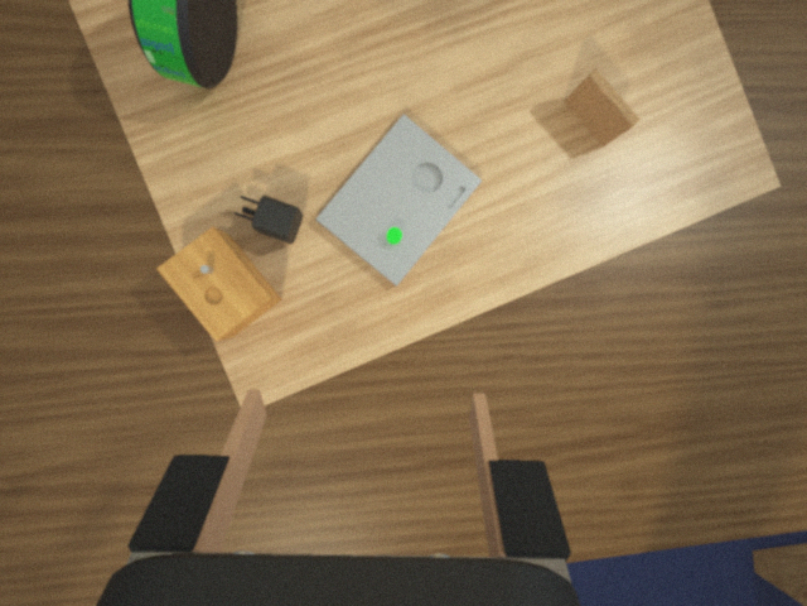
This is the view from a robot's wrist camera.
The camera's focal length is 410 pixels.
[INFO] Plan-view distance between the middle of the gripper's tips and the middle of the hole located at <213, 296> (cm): 11.1
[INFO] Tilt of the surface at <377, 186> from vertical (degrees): 90
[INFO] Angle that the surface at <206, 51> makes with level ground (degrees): 90
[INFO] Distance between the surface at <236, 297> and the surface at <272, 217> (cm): 6.1
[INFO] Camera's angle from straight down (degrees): 5
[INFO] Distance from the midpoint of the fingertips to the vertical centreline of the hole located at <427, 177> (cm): 13.9
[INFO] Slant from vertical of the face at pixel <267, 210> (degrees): 89
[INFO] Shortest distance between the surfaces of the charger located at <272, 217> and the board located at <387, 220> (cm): 1.0
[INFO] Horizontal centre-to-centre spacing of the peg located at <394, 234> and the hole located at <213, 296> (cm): 13.4
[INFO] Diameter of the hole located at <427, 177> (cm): 2.4
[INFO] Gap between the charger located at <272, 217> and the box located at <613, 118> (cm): 23.5
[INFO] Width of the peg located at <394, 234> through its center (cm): 1.2
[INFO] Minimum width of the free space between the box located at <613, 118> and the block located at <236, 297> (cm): 28.3
